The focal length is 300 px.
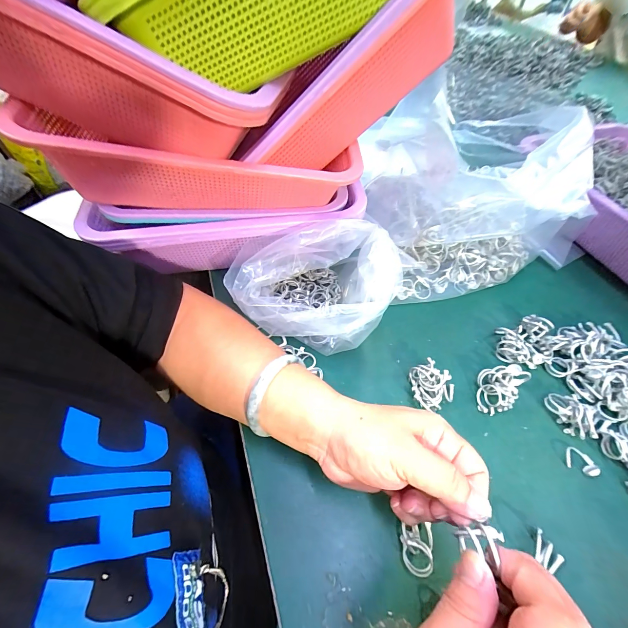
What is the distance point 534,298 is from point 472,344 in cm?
11.7

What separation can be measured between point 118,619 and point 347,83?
1.166ft

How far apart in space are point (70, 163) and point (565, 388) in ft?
1.67

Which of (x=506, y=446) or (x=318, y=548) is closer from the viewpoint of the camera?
(x=318, y=548)

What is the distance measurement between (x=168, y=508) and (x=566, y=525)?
296 mm

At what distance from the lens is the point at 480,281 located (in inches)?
15.00

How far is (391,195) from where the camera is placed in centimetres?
45.4

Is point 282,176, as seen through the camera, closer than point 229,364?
No

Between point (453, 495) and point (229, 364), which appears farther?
point (229, 364)

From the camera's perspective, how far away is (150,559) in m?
0.15

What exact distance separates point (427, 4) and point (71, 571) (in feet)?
1.30

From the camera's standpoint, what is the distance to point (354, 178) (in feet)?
0.94

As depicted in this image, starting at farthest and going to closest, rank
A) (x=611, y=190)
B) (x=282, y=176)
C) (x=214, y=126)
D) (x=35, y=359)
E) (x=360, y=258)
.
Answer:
(x=611, y=190)
(x=360, y=258)
(x=282, y=176)
(x=214, y=126)
(x=35, y=359)

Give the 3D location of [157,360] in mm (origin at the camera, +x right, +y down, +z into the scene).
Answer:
(-136, 40, 262)

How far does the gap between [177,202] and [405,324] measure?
0.28 m

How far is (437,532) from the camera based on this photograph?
0.23 meters

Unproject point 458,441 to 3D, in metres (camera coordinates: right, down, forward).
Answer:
(0.094, 0.083, 0.197)

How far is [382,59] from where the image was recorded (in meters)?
0.25

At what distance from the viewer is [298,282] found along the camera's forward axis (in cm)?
36.8

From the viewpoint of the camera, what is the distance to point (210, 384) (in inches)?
9.70

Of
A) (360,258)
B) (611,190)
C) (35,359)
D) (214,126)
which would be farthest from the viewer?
(611,190)

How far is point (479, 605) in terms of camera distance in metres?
0.14

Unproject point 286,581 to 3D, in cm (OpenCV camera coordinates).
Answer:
(-1.9, 19.2, 21.6)
